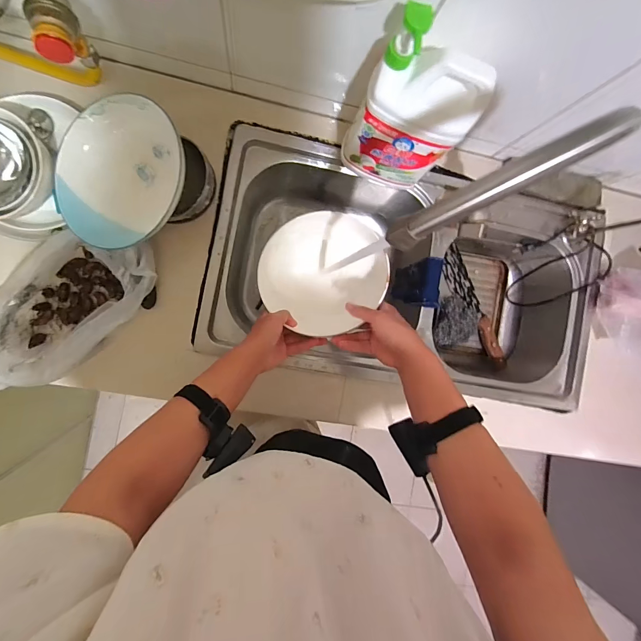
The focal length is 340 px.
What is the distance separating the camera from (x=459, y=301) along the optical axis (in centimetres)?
76.6

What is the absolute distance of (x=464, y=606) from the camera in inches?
10.13

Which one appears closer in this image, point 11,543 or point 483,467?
point 11,543

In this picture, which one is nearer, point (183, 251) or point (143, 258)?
point (143, 258)

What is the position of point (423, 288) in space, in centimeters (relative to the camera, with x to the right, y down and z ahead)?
(19.5, -6.4, 65.6)

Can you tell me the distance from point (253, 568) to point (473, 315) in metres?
0.679

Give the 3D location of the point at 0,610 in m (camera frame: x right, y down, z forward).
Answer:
(-0.161, 0.145, 0.171)

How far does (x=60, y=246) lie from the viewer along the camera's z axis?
19.36 inches

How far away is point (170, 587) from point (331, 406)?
0.424 metres

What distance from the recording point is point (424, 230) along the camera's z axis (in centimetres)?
31.1

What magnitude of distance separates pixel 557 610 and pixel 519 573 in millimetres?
29

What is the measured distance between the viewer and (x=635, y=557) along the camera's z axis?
110.0 cm

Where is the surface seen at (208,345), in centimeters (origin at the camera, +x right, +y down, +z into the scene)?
(-19.2, 4.2, 57.0)

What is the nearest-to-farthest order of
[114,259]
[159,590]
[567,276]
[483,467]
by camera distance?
[159,590] → [483,467] → [114,259] → [567,276]

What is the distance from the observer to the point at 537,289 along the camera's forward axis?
758 millimetres

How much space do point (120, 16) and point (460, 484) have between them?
730 mm

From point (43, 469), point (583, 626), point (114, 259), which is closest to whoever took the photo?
point (583, 626)

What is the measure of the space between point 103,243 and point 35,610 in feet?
1.349

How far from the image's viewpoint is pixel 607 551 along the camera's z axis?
1187mm

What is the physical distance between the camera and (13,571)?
0.198m

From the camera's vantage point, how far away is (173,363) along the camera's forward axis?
64.4cm

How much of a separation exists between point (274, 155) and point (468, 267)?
0.508 meters

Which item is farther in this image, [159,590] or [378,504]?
[378,504]
